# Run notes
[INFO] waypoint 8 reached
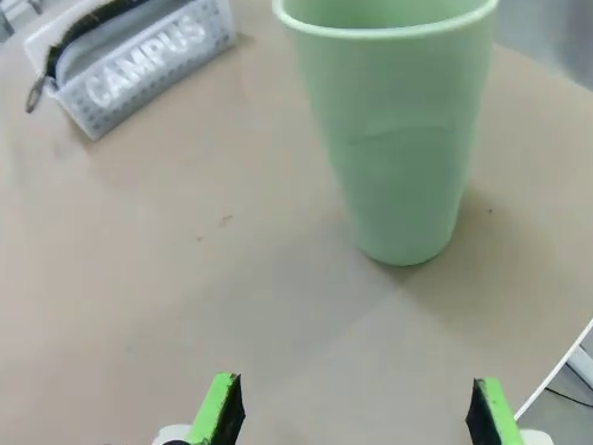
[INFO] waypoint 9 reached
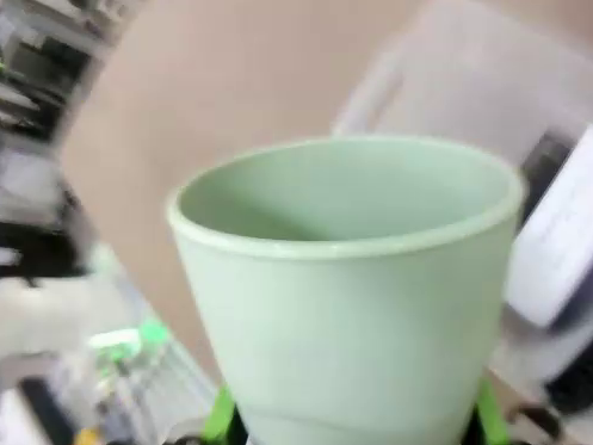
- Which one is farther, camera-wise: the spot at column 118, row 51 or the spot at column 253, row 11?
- the spot at column 118, row 51
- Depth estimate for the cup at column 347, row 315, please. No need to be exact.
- ~0.07 m
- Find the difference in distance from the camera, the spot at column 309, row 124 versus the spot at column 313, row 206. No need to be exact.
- ~0.28 m
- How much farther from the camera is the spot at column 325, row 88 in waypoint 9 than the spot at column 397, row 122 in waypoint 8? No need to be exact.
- 0.25 m
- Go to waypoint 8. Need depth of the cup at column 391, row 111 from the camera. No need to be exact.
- ~0.15 m
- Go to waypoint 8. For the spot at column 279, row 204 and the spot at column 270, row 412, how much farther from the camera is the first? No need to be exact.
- ~0.07 m
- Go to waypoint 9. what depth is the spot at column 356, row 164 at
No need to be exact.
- ~0.12 m
